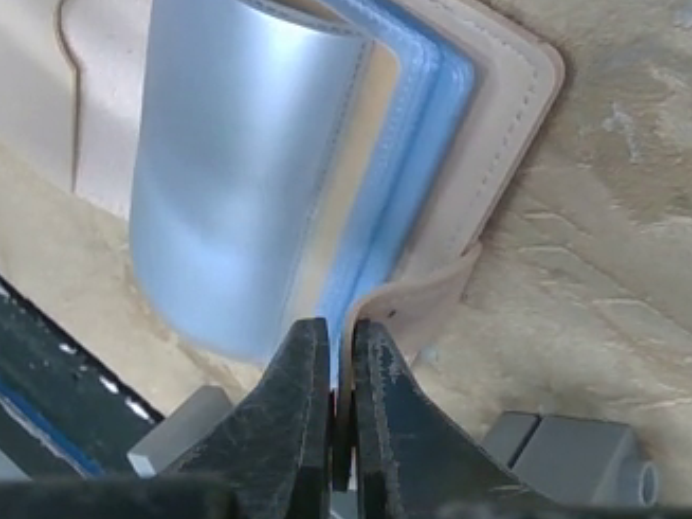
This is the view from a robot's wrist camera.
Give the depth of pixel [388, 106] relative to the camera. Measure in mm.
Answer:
roughly 148 millimetres
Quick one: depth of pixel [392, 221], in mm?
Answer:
roughly 160 millimetres
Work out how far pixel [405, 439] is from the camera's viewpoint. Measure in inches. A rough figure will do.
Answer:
roughly 4 inches
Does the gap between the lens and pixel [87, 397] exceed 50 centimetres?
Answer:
no
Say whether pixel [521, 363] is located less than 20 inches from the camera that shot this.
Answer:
yes
